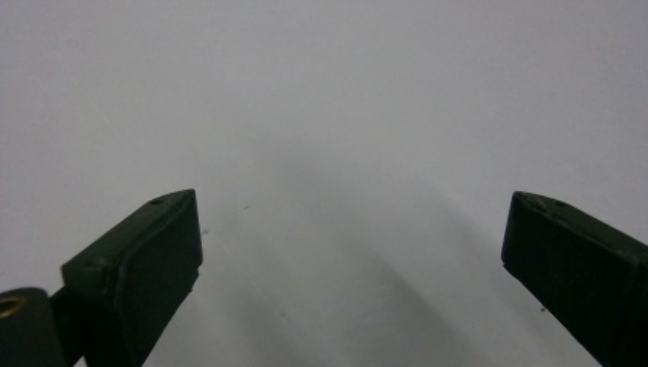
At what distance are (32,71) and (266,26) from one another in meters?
0.112

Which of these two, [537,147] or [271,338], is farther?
[537,147]

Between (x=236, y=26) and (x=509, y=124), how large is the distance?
154mm

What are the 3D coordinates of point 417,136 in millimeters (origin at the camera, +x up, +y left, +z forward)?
(22, -45, 157)

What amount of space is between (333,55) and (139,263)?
14.7 centimetres

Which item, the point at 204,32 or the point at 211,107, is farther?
the point at 204,32

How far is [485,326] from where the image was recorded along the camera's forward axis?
0.390 ft

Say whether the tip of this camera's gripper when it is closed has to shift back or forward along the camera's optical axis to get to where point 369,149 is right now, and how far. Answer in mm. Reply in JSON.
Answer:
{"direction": "forward", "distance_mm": 38}

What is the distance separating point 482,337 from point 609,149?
4.97 inches

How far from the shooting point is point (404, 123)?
0.161 m

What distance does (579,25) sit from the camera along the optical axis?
0.717ft

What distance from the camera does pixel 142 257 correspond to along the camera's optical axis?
0.065m

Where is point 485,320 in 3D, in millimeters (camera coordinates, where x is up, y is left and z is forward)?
(-50, -59, 120)

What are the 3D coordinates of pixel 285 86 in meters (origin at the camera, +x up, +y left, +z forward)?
(0.048, 0.018, 0.163)

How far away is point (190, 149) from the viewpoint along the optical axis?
14.0 centimetres

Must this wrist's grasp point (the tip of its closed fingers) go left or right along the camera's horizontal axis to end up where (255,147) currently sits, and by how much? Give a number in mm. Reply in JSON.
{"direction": "left", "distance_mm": 38}

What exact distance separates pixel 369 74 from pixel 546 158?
0.097 metres

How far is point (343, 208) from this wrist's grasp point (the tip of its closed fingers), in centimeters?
2.2

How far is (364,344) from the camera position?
111mm

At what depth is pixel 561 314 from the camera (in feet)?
0.244

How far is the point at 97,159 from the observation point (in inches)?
5.23

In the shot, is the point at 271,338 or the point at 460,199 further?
the point at 460,199

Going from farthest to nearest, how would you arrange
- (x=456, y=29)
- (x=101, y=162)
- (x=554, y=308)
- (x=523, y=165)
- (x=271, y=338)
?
1. (x=456, y=29)
2. (x=523, y=165)
3. (x=101, y=162)
4. (x=271, y=338)
5. (x=554, y=308)

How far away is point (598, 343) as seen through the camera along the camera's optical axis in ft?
0.218

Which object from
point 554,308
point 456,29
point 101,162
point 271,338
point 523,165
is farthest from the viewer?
point 456,29

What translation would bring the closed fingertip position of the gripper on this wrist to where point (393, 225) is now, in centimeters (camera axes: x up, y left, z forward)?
(-0.8, -2.0, 2.1)

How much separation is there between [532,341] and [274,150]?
12.2 centimetres
